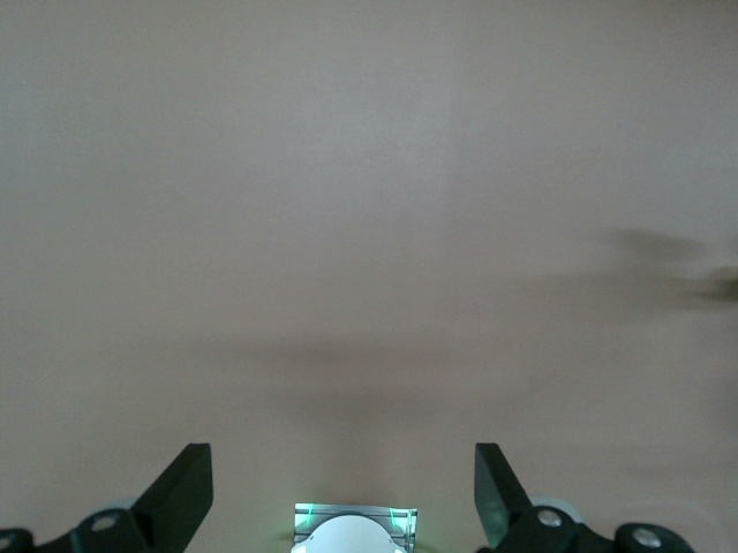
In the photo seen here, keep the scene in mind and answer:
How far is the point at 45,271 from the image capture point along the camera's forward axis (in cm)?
63.0

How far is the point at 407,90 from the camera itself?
0.614 meters

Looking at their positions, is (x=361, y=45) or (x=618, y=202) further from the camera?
(x=618, y=202)

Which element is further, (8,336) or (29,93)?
(8,336)

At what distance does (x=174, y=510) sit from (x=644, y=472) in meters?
0.810

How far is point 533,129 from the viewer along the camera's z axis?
24.75 inches

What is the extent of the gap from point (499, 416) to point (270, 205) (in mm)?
469

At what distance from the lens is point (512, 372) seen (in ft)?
2.234

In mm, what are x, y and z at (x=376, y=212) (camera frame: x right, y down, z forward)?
(6, -98, 637)

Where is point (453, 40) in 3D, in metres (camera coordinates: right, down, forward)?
(0.111, -0.329, 0.607)

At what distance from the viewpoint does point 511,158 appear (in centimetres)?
63.3

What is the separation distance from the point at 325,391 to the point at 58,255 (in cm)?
42.8

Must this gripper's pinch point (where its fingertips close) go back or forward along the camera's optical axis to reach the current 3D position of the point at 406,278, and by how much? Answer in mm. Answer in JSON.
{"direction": "forward", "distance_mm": 489}

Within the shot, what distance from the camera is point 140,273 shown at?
636 millimetres

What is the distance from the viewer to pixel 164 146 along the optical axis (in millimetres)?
612

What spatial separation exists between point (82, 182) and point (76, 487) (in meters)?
0.462

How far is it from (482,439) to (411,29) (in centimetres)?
60.8

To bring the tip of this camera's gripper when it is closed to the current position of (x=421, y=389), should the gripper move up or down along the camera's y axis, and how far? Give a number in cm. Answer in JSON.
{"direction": "down", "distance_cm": 10.3}

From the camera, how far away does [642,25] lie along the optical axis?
0.614m

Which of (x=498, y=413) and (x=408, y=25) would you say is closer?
(x=408, y=25)

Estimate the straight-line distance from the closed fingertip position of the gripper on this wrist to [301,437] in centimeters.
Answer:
55.6

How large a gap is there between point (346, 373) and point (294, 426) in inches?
4.55

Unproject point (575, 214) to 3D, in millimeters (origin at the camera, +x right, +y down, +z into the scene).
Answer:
(297, -97, 649)

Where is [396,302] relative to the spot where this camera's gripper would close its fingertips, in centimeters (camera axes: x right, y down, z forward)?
(4.5, -3.2, 49.3)

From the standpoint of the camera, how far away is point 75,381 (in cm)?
65.5
